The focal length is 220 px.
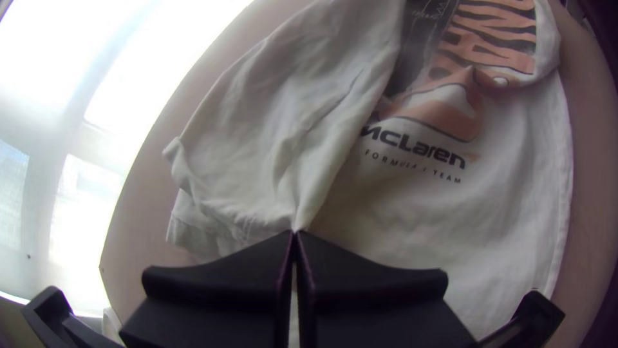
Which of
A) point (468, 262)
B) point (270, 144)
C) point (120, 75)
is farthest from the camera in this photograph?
point (120, 75)

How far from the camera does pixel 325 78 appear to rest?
0.159 meters

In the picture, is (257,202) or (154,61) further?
(154,61)

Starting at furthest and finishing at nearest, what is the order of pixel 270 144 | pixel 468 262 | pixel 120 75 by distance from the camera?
pixel 120 75
pixel 270 144
pixel 468 262

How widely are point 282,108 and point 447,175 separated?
0.125 m

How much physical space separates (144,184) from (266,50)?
249mm

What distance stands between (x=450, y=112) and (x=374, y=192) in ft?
0.225

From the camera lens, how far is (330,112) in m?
0.141

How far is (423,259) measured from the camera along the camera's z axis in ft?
0.359

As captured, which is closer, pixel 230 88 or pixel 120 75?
pixel 230 88

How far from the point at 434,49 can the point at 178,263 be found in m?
0.321

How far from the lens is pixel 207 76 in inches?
11.19

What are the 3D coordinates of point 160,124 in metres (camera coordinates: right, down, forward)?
(-0.214, -0.088, 0.306)

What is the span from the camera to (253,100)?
172 mm

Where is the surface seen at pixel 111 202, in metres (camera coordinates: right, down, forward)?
(-0.461, 0.062, 0.422)

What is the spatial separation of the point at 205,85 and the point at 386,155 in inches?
10.40

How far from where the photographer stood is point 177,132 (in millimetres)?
268

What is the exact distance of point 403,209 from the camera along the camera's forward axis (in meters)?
0.119

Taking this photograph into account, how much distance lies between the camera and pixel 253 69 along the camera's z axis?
0.171 metres

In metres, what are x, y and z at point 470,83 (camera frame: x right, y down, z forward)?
(0.111, -0.060, 0.097)

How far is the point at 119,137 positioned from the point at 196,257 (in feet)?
1.330

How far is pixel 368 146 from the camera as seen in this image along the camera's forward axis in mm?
123

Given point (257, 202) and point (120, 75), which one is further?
point (120, 75)
